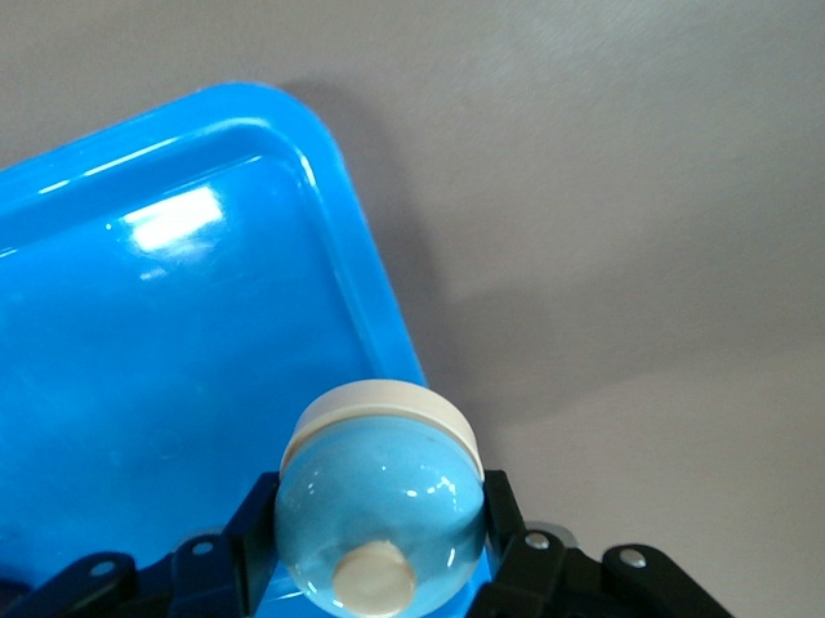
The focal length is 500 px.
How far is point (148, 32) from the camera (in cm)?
19.2
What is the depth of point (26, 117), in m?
0.204
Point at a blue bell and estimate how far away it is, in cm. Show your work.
Position in the image: (382, 516)
Edge pixels: (276, 498), (484, 498)
Apparent size = 484 - 276 = 208 px
True size ~ 5.4 cm
Distance = focal length * true size / apparent size = 500 * 5.4 / 208 = 13.0 cm
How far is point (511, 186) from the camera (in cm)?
20.4
